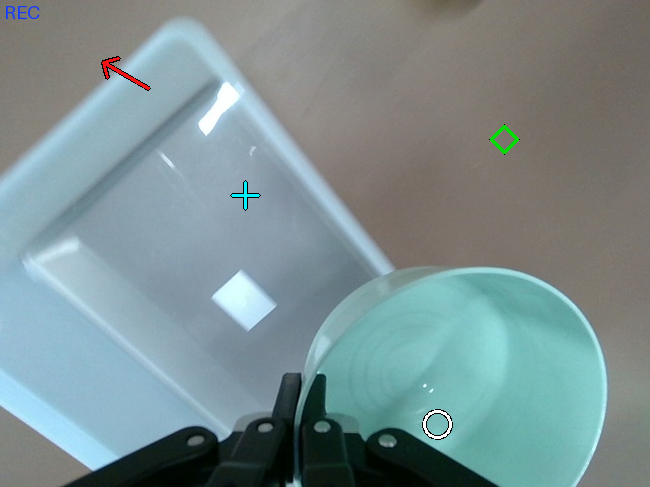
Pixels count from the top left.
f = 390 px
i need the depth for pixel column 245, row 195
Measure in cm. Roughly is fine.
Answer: 32
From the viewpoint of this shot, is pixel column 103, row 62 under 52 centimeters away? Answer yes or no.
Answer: yes
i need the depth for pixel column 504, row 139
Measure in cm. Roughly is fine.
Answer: 33
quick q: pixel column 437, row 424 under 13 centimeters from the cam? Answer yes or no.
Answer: no
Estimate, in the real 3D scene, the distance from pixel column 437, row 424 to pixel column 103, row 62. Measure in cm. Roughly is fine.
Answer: 33
